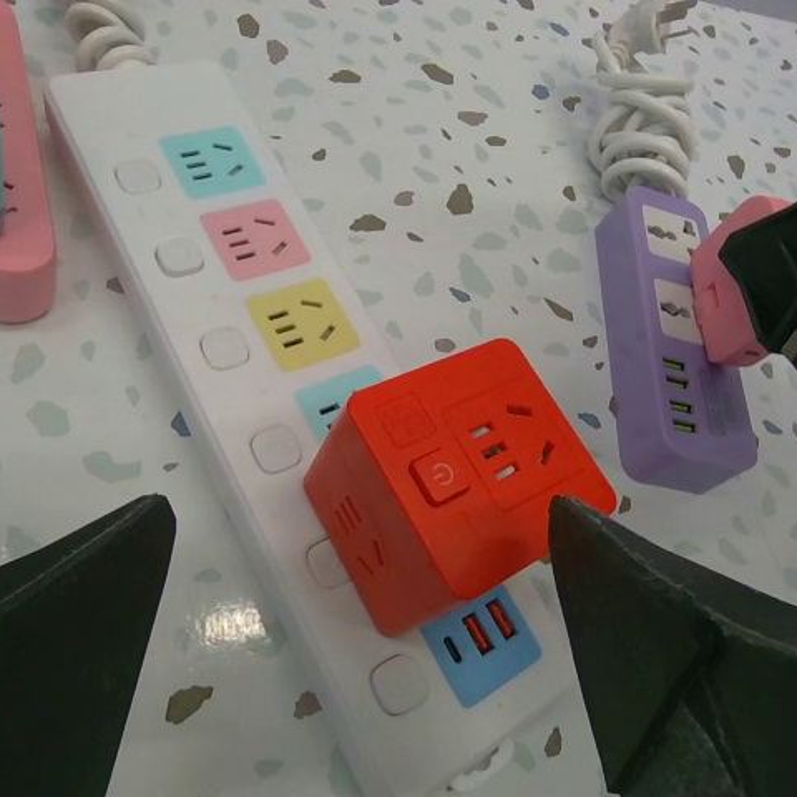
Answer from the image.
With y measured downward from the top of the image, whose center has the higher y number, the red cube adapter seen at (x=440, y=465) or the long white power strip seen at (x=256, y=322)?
the red cube adapter
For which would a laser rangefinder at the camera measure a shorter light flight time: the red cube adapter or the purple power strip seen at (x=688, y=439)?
the red cube adapter
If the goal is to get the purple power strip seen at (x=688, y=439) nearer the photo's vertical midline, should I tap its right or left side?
right
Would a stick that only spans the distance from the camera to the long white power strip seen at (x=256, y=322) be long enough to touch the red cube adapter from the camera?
yes
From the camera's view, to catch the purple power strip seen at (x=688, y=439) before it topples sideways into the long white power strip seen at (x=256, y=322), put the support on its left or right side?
left
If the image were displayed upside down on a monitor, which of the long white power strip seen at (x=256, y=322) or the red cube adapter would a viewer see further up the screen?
the red cube adapter
